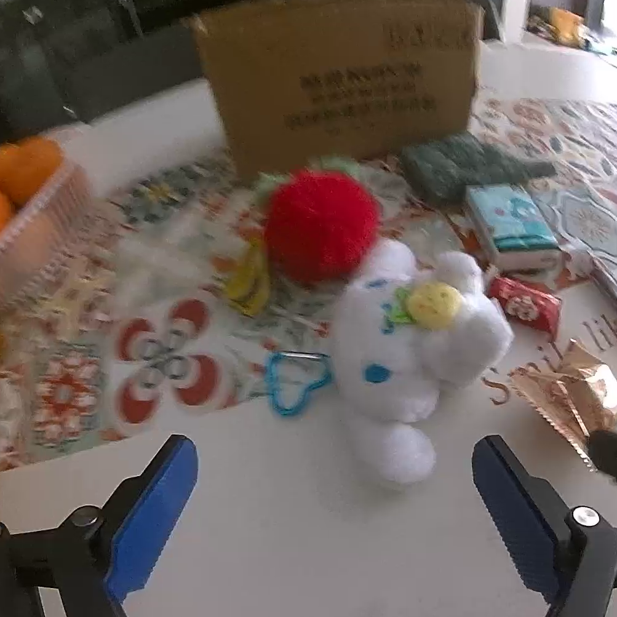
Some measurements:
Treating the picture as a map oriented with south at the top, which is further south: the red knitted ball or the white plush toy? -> The red knitted ball
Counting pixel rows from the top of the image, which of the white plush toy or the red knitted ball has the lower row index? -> The red knitted ball
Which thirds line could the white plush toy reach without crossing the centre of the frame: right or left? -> Right
